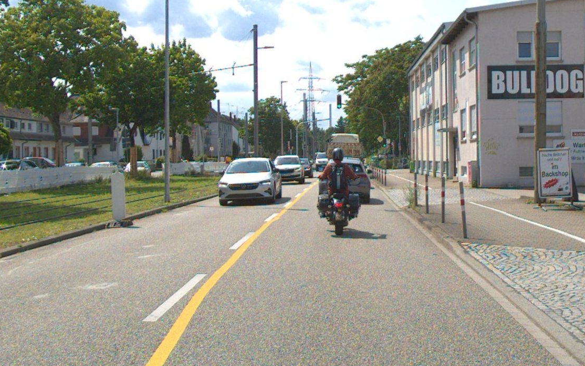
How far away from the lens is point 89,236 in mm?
17123

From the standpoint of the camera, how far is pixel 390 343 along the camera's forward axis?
275 inches

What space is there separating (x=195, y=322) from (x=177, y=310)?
64 cm

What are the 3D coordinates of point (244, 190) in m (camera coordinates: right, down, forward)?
(-1.53, 0.21, 27.81)

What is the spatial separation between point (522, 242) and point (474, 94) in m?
25.3

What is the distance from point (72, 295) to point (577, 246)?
24.8ft

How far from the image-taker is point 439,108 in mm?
50949

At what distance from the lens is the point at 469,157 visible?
40.6 meters

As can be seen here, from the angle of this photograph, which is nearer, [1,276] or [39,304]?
[39,304]

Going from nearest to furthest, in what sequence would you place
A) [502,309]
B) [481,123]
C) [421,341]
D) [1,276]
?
[421,341], [502,309], [1,276], [481,123]

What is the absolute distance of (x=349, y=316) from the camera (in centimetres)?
796

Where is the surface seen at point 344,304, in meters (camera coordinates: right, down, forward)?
(0.53, 1.16, 8.59)

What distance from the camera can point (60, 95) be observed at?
44682mm

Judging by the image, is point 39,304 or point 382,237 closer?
point 39,304

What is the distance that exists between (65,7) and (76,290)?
3978 centimetres

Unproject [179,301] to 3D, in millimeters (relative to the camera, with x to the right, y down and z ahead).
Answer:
(-1138, 1137, 8751)

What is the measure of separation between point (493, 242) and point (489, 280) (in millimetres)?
3617

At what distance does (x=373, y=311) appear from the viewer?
8.24 m

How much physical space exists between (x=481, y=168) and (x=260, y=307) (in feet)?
97.7

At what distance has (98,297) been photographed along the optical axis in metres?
9.15

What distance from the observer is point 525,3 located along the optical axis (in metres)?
36.3

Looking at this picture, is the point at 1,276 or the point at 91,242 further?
the point at 91,242

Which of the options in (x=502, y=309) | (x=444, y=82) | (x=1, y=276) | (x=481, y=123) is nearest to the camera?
(x=502, y=309)
